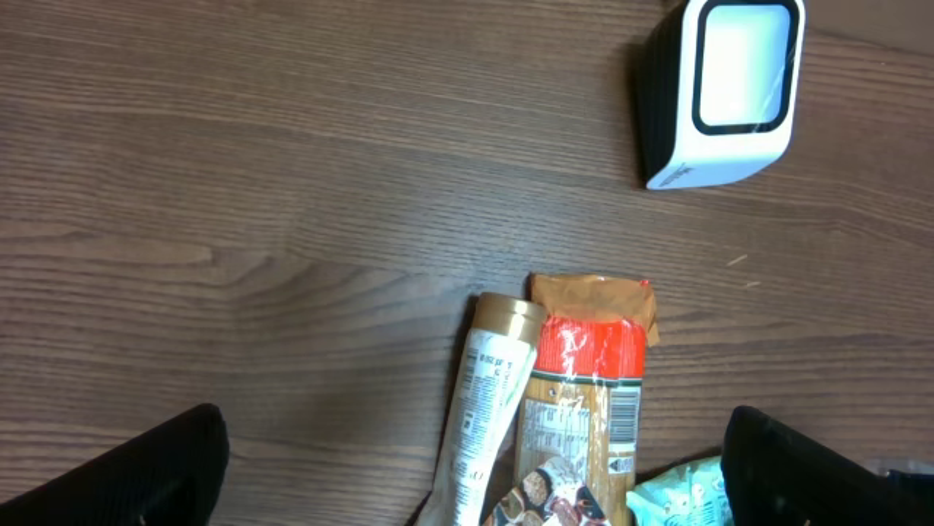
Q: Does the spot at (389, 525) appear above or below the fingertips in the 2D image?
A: Below
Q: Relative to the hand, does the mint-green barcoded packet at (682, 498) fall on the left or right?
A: Right
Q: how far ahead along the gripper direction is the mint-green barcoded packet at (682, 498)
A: 160mm
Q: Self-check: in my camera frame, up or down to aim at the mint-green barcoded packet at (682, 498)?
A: Down
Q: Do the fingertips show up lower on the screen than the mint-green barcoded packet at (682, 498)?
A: No
